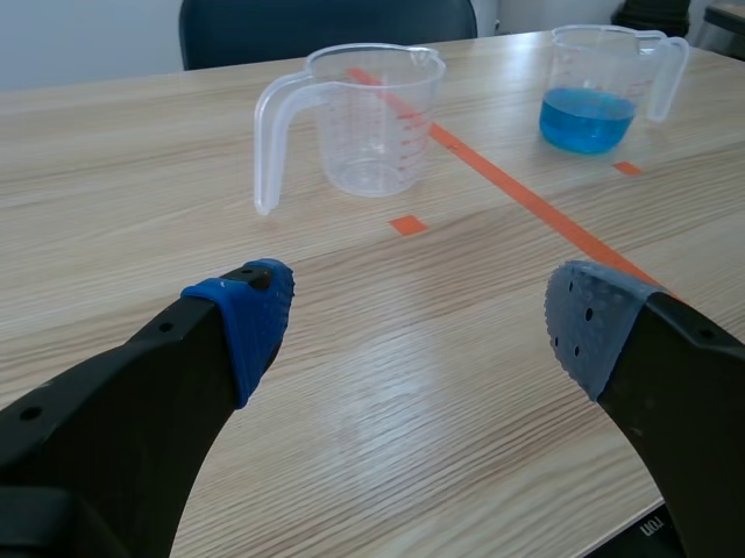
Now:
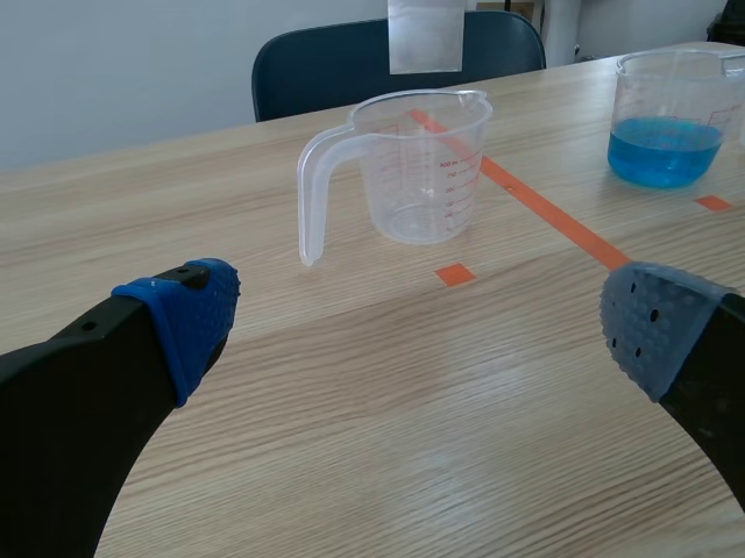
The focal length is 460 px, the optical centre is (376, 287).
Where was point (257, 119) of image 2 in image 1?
[186, 67]
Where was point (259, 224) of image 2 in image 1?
[204, 175]
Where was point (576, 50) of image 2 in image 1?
[497, 25]
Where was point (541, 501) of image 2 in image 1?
[500, 414]
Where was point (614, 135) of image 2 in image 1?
[546, 102]
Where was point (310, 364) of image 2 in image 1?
hidden
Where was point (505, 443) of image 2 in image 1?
[466, 369]
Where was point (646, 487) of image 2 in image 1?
[583, 398]
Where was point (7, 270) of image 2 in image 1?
out of view
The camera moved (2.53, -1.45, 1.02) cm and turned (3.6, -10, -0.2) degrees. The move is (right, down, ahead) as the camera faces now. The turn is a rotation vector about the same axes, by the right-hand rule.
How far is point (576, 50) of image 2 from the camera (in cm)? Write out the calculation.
Match in image 1: (497, 25)
Lens distortion: small
Corrected for the turn = (497, 25) rotated by (-3.6, 10, 0.2) degrees = (583, 48)
Disparity in x = 583 - 576 = 7 px, too small to triangulate
Depth ≈ 196.7 cm
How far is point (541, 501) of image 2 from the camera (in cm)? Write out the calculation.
Match in image 1: (500, 414)
Lens distortion: small
Corrected for the turn = (500, 414) rotated by (-3.6, 10, 0.2) degrees = (594, 456)
Disparity in x = 594 - 541 = 53 px
Pixels from centre = 594 - 376 = 218 px
Depth = (focal length · move right - pixels from centre · move ahead) / disparity = (460 · 2.53 - 218 · 1.02) / 53 = (1163.8 - 222.36) / 53 = 941.44 / 53 = 17.8 cm
